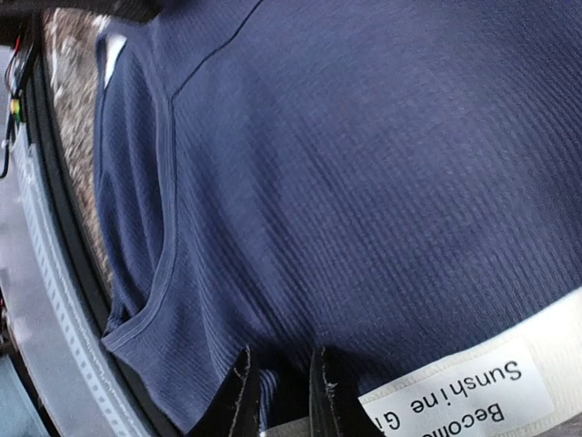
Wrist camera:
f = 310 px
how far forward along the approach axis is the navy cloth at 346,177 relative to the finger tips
around 0.017 m

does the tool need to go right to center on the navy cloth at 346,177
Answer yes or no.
yes

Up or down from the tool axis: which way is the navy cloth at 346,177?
up

